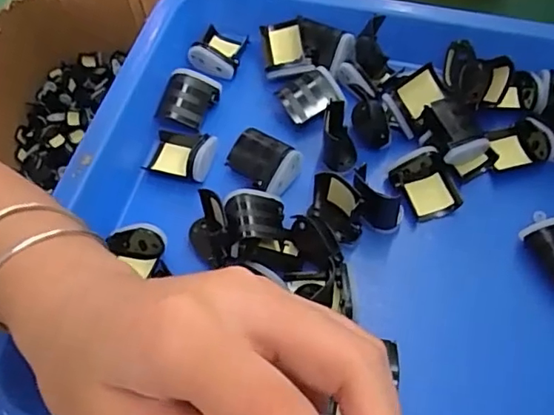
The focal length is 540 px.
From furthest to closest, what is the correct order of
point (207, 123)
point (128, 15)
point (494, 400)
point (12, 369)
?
point (128, 15) > point (207, 123) > point (494, 400) > point (12, 369)

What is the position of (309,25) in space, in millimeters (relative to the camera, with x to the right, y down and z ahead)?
(24, -137, 405)

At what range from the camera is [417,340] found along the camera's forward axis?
31.6 centimetres

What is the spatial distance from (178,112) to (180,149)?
2.5 cm

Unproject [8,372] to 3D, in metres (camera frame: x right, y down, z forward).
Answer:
(-0.129, 0.079, 0.267)

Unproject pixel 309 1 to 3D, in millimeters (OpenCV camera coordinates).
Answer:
(24, -152, 399)

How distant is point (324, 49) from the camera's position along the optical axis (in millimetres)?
409

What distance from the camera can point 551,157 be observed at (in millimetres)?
350

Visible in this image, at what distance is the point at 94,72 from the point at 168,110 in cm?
83.2

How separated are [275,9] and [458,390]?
29.6 cm

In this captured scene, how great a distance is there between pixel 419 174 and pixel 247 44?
17.3 centimetres

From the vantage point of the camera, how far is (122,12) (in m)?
1.039

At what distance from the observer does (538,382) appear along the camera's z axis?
0.981 feet

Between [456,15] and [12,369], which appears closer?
[12,369]

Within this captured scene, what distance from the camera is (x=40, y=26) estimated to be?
1.042m

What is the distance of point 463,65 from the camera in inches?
14.99

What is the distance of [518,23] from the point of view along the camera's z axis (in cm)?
37.5

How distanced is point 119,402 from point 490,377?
234 mm

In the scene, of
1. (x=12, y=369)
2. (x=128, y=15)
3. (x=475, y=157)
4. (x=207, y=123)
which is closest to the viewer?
(x=12, y=369)

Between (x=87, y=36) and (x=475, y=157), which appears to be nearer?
(x=475, y=157)

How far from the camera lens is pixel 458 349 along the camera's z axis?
12.25 inches

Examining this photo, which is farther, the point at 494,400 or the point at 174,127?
the point at 174,127

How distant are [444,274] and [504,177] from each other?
0.083m
